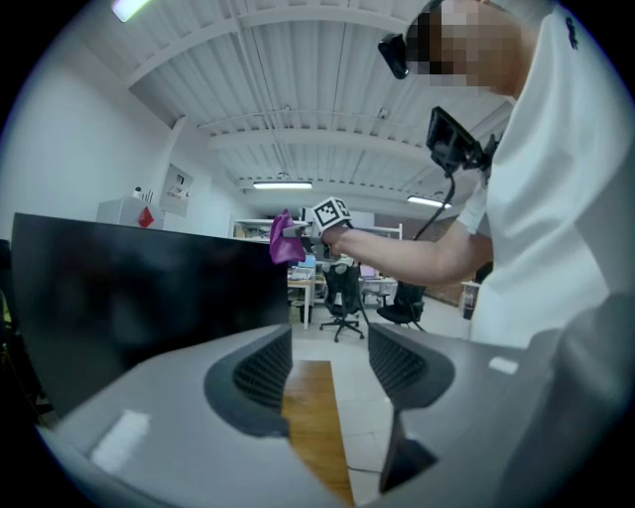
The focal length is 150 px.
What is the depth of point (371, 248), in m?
0.35
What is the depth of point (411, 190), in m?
3.10
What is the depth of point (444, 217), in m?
3.41
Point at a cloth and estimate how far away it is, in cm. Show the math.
Location: (286, 242)
Opposite edges: (275, 217), (290, 263)
Size in the image = √((290 - 275)² + (263 - 217)²) = 48 px
True size ≈ 13.8 cm
Depth = focal length · true size / size in the image = 150 · 13.8 / 48 = 43.1 cm
